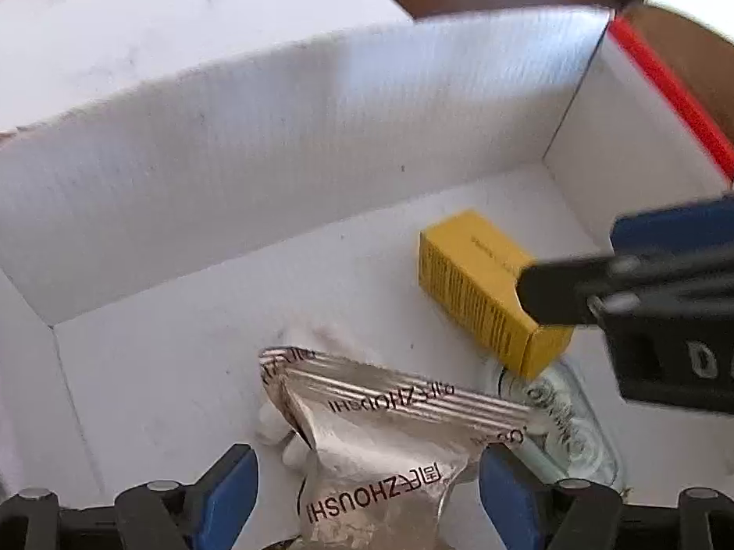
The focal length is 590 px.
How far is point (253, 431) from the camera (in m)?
0.24
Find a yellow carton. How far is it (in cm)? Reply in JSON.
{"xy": [481, 284], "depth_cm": 23.1}
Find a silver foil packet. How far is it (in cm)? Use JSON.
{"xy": [375, 476], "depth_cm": 18.4}
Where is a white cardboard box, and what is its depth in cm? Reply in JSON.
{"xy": [297, 125], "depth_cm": 22.7}
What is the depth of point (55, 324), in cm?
24.4
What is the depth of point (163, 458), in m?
0.23
